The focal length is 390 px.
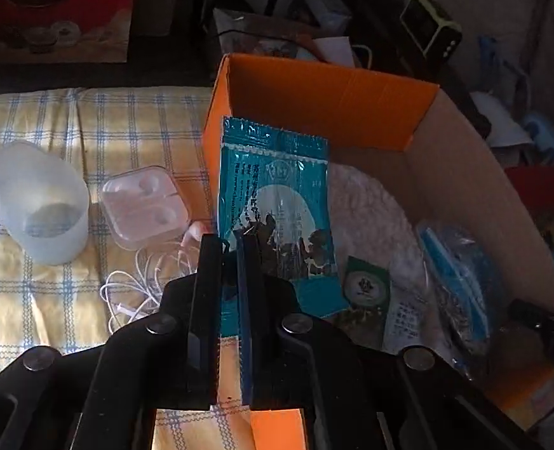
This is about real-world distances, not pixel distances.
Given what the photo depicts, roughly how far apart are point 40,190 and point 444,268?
11.98 inches

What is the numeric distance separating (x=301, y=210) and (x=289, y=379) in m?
0.088

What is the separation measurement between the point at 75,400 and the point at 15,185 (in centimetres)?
20.1

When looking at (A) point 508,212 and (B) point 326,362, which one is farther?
(A) point 508,212

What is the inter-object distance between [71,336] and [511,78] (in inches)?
45.69

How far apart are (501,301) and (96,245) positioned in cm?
34.1

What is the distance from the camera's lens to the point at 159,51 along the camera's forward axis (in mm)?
676

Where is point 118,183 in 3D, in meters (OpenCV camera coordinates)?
(-0.121, -0.030, 0.284)

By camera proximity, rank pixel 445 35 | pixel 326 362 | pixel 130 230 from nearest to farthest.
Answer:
pixel 326 362 → pixel 130 230 → pixel 445 35

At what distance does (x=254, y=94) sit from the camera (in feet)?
1.048

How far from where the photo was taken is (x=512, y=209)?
31.9 centimetres

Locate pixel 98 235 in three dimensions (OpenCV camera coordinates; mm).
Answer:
(-131, 12, 270)

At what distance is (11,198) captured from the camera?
211mm

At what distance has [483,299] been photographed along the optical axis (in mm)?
262

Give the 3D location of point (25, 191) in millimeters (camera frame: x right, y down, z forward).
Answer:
(-171, -17, 229)

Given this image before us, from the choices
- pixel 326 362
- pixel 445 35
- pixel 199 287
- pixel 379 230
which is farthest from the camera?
pixel 445 35

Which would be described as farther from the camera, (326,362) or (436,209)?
(436,209)

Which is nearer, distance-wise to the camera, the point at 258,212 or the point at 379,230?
the point at 258,212

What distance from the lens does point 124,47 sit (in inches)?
23.60

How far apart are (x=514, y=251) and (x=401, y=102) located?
7.38 inches

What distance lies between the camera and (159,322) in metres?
0.081

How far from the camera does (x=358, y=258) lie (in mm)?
286

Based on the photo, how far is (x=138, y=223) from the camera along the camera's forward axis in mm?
273
